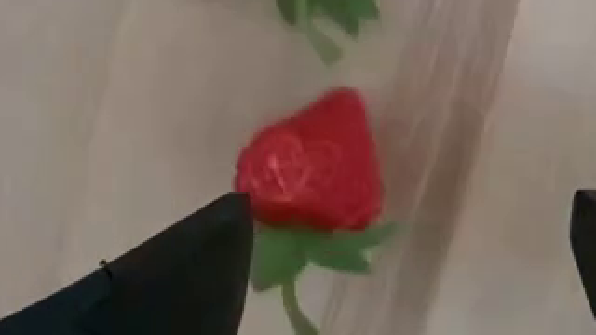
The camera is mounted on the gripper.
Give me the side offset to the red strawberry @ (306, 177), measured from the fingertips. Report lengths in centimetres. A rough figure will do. Left 2 cm
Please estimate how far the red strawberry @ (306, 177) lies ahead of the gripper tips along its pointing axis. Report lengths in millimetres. 11 mm
